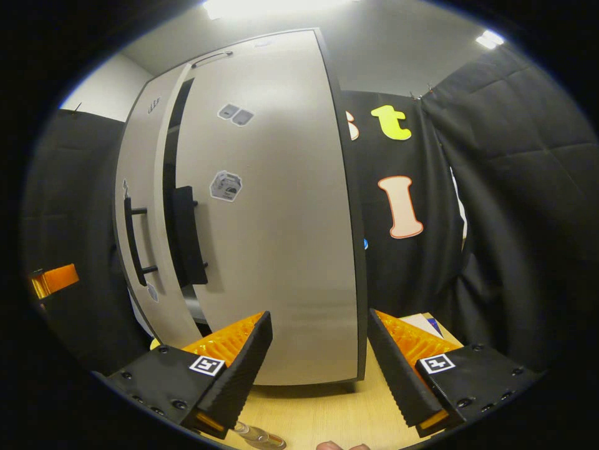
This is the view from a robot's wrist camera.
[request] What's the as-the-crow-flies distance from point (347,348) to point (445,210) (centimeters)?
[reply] Around 82 cm.
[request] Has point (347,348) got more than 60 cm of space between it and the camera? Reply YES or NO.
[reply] NO.
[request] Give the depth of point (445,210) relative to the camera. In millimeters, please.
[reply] Around 745 mm.
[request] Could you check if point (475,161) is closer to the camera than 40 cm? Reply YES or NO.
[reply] NO.
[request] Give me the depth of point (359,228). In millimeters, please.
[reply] Around 273 mm.
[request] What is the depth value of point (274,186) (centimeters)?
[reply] Around 26 cm.
